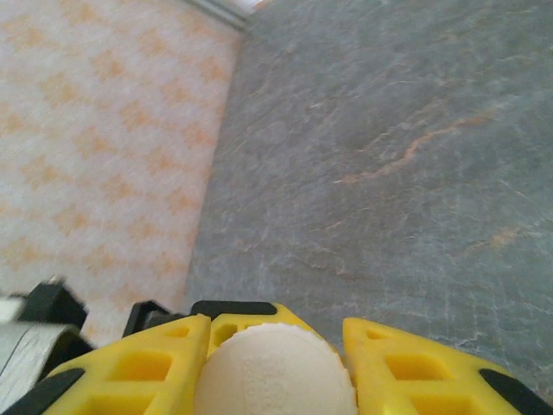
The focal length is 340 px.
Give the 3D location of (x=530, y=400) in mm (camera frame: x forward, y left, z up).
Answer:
(55, -41, -32)

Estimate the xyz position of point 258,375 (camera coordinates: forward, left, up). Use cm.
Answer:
(8.3, 0.5, -4.2)

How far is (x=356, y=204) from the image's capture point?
1.191 ft

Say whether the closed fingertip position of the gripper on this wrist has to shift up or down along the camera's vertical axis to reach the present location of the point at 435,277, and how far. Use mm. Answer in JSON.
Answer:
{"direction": "down", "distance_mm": 25}

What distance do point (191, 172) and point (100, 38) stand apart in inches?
11.44

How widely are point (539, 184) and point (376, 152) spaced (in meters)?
0.150

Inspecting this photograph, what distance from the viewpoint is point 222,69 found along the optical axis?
72.6cm

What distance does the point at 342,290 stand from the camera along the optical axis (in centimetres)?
35.6

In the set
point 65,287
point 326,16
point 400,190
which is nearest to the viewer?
point 65,287

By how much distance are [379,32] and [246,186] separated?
29.4 centimetres

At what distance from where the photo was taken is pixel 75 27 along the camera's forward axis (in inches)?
22.45

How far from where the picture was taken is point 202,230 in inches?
26.13

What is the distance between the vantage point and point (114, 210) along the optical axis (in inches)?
25.57

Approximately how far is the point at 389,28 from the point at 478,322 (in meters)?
0.307

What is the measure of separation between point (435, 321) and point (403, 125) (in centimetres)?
18.2

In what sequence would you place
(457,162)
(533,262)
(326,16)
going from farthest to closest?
(326,16) → (457,162) → (533,262)

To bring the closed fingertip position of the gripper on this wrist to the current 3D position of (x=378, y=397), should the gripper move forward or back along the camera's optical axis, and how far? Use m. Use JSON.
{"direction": "back", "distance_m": 0.032}

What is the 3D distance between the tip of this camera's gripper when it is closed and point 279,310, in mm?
61

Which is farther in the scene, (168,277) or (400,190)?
(168,277)

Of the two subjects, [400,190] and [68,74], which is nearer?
[400,190]

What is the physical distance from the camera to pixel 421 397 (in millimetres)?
57

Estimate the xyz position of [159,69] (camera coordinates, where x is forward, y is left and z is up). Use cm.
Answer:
(65.6, 23.6, 26.4)

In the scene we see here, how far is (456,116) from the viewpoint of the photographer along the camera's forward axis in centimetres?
29.0

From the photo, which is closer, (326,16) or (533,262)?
(533,262)

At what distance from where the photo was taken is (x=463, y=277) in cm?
26.2

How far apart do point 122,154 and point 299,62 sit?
14.85 inches

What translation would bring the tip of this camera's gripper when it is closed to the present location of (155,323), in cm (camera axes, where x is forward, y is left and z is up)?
(6.2, 5.8, -2.0)
